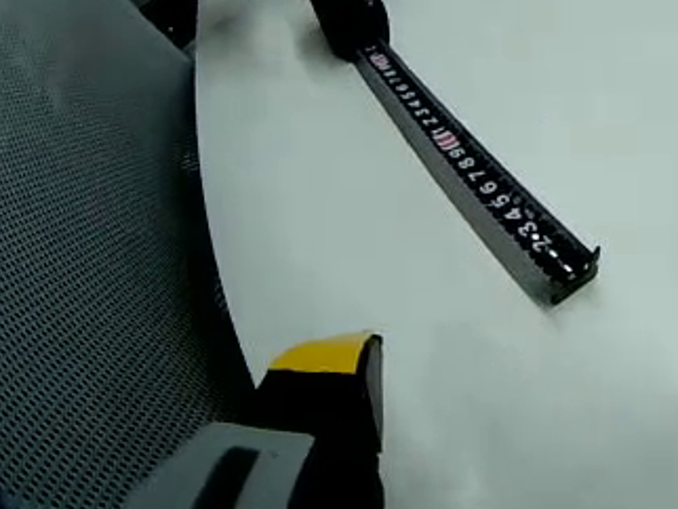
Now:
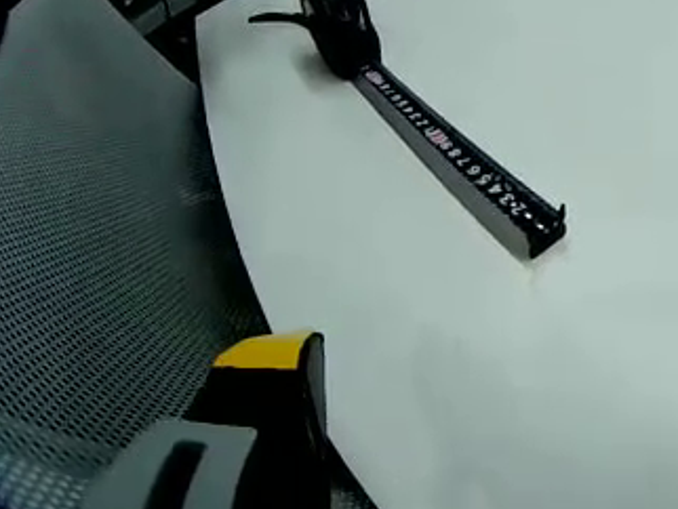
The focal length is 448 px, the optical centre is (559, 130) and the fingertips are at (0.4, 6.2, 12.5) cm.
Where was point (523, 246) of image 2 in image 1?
[544, 290]
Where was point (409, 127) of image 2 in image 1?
[414, 125]
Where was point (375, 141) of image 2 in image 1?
[375, 139]
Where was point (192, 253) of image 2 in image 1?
[169, 264]
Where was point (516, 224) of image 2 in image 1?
[537, 262]
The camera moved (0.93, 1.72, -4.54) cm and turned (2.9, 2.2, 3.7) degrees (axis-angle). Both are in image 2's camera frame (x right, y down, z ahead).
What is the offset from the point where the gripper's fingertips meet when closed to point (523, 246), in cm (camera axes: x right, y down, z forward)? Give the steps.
Same point in image 1: (544, 290)
Lens distortion: small
Without the rotation = (544, 290) rotated by (-2.9, -2.2, -3.7) degrees = (538, 318)
Parallax in y = 318 - 246 = 72 px
Pixels from centre = 318 - 130 = 188 px
Depth = (focal length × move down - pixels from centre × move ahead) / parallax = (448 × 1.72 - 188 × (-4.54)) / 72 = (770.56 - (-853.52)) / 72 = 1624.08 / 72 = 22.6 cm
Right of the camera ≈ -1.9 cm
Down from the camera ≈ 6.0 cm
From the fingertips = (right, down, depth) - fingertips = (-1.9, 6.0, 22.6) - (0.4, 6.2, 12.5) = (-2.3, -0.2, 10.1) cm
Is that point where the fingertips would close? no
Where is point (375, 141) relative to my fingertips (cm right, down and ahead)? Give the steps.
Same point in image 1: (375, 139)
Lens distortion: small
Without the rotation = (375, 139) rotated by (-2.9, -2.2, -3.7) degrees = (356, 175)
Parallax in y = 175 - 141 = 34 px
Pixels from centre = 175 - 130 = 45 px
Depth = (focal length × move down - pixels from centre × move ahead) / parallax = (448 × 1.72 - 45 × (-4.54)) / 34 = (770.56 - (-204.3)) / 34 = 974.86 / 34 = 28.7 cm
Right of the camera ≈ -12.5 cm
Down from the camera ≈ 0.8 cm
From the fingertips = (right, down, depth) - fingertips = (-12.5, 0.8, 28.7) - (0.4, 6.2, 12.5) = (-12.9, -5.4, 16.2) cm
Is that point where the fingertips would close? no
